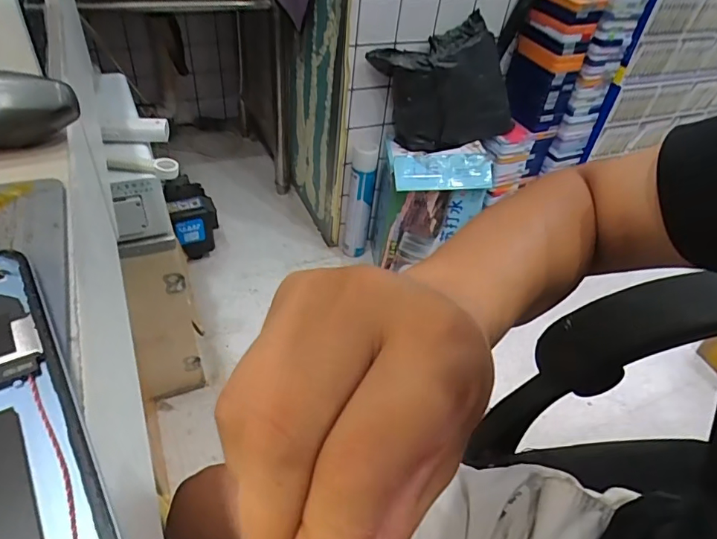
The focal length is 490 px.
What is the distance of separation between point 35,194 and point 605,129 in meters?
1.428

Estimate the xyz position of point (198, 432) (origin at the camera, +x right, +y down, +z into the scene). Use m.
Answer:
(-0.333, 0.340, 1.015)

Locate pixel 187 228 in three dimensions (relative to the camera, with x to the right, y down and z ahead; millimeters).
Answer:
(-467, -111, 1332)

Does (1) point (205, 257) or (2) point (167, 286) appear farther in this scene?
(1) point (205, 257)

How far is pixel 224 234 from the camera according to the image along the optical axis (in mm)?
1474

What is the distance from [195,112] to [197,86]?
112 mm

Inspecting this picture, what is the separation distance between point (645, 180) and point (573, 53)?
1.034m

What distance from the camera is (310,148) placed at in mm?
1507

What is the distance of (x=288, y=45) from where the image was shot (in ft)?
5.205

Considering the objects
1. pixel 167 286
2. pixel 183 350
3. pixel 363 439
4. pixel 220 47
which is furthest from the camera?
pixel 220 47

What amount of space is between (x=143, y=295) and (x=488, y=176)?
2.700 feet

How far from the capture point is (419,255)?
1.365 meters

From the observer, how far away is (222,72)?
2.150 meters

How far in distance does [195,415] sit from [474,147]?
913 millimetres

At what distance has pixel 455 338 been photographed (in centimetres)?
12.2

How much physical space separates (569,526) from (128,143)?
752mm

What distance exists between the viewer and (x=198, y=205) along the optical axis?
132.2cm

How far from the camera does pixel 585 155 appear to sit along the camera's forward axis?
1393mm

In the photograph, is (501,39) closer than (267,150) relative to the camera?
Yes

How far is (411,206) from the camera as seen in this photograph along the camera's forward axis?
48.24 inches

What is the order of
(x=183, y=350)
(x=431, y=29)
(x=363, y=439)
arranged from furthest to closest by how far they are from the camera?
(x=431, y=29), (x=183, y=350), (x=363, y=439)

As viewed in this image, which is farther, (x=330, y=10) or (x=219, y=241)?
(x=219, y=241)

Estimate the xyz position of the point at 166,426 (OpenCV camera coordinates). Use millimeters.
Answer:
(-397, 325, 1006)
